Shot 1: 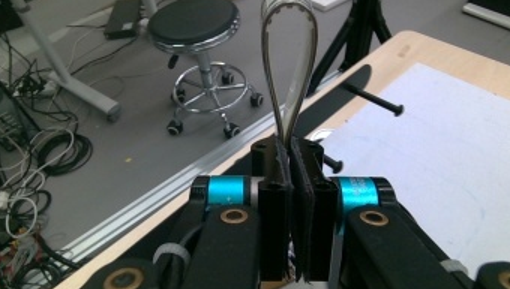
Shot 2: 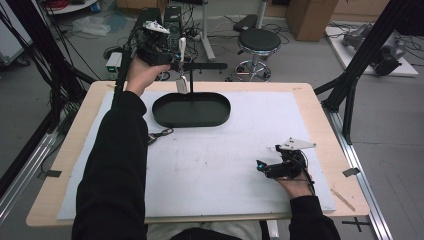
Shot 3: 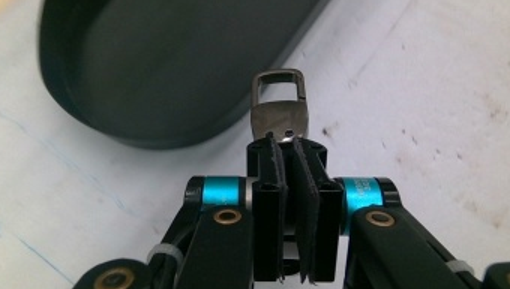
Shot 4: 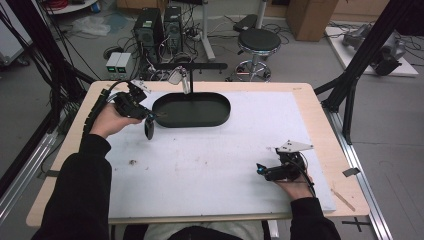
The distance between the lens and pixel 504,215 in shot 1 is 0.37 m.
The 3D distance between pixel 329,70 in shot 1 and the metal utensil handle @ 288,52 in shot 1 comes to 0.26 m.
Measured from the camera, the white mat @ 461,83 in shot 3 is 0.22 m away.
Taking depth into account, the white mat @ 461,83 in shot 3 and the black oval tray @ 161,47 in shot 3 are 0.21 m apart.
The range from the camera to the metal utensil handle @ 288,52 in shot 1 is 1.73 m.
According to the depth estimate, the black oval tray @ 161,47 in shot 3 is 0.23 m from the camera.
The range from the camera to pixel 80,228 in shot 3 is 0.20 m.
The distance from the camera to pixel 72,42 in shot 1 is 1.98 m.
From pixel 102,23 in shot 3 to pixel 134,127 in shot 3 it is 0.08 m.
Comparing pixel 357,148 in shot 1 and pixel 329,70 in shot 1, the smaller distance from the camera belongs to pixel 357,148 in shot 1.
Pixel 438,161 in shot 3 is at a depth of 0.21 m.
